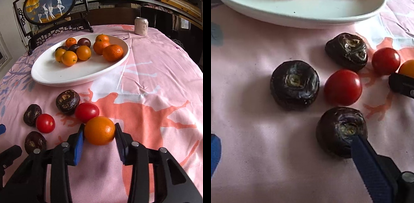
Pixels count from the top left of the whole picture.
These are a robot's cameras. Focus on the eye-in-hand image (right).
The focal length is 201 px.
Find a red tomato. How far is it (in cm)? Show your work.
Location: (343, 88)
Edges: (323, 87), (362, 87)
Size in pixels = 362 - 323 = 39 px
Actual size ≈ 3.2 cm
Depth = focal length · actual size / size in pixels = 201 · 3.2 / 39 = 16.5 cm
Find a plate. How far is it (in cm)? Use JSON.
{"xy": [318, 6], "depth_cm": 24.1}
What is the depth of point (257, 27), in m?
0.215
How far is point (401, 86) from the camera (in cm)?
16.9
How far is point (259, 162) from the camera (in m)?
0.137
